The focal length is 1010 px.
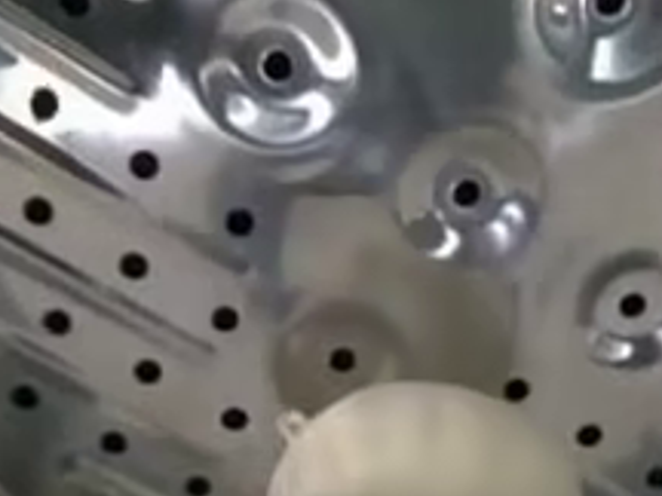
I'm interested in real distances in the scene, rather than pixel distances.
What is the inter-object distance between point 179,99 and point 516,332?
9.7 centimetres

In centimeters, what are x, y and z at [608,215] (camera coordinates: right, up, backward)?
(6.5, 0.7, -23.3)

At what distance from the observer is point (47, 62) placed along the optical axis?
0.22m

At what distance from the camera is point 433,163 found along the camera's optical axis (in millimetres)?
229

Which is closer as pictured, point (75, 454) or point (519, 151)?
point (519, 151)

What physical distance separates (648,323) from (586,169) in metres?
0.04

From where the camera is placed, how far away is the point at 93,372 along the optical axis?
24.9cm

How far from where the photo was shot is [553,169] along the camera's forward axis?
0.23m

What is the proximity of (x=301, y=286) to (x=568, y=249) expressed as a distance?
64 mm

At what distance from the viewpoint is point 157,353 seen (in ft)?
0.81

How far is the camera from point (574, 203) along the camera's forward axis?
0.23m

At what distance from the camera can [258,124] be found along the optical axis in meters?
0.23

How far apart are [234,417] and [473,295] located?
69 millimetres

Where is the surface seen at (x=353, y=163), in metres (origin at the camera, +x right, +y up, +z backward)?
(0.005, 0.019, -0.229)

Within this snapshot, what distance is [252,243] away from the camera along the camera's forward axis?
9.30 inches

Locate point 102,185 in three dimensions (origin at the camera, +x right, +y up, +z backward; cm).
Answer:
(-5.1, 1.4, -23.0)

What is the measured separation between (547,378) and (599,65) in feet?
0.26

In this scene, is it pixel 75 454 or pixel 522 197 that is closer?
pixel 522 197

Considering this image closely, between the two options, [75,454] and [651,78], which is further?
[75,454]

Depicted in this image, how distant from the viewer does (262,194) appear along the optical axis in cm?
23.1

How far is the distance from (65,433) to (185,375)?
1.40 inches
